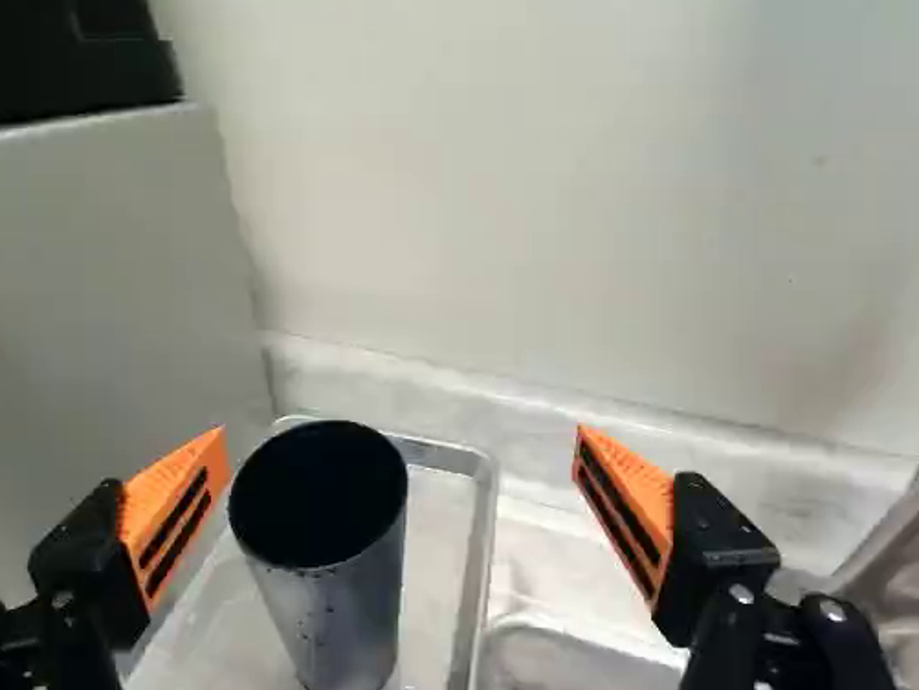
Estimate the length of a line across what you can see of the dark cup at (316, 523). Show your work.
True size ≈ 16.4 cm
Opposite edges: (306, 687), (323, 423)
Size in the image = √((323 - 306)² + (687 - 423)²) = 265 px
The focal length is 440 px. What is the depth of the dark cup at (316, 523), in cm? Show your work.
Distance = focal length · true size / size in the image = 440 · 16.4 / 265 = 27.2 cm
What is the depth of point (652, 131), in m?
0.282
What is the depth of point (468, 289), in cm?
38.1
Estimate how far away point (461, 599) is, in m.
0.327
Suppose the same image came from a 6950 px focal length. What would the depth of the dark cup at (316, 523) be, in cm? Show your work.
Distance = focal length · true size / size in the image = 6950 · 16.4 / 265 = 430.1 cm
